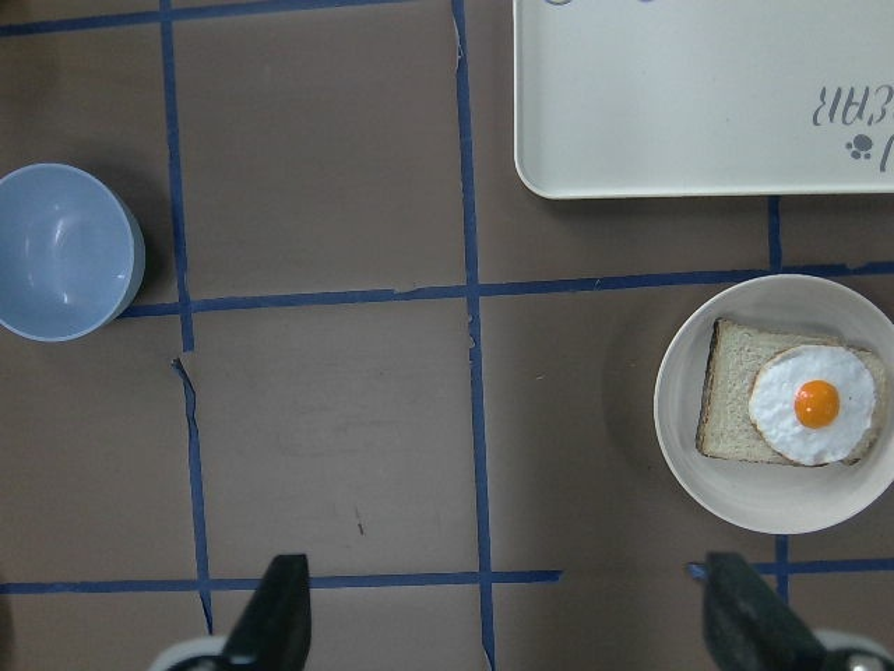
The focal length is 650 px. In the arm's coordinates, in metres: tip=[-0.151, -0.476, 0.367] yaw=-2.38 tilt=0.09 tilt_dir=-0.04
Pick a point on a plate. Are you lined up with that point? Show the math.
Plate: pixel (761, 496)
Where the gripper would land: (494, 388)
Gap right in the image ≈ 0.212 m
Gap up in the image ≈ -0.086 m
Image right, in the arm's axes = (cos(yaw), sin(yaw)) = (cos(-2.38), sin(-2.38)) = (-0.724, -0.690)
Image up, in the arm's axes = (-sin(yaw), cos(yaw)) = (0.690, -0.724)
Move = gap right × image right + gap up × image up = 0.212 × (-0.724, -0.690) + (-0.086) × (0.690, -0.724) = (-0.213, -0.084) m
Goal = tip + move = (-0.151, -0.476) + (-0.213, -0.084) = (-0.364, -0.560) m
Length of the move = √((-0.213)² + (-0.084)²) = 0.229 m
Lined up (within 0.02 m)? 0.229 ≥ 0.02, so no
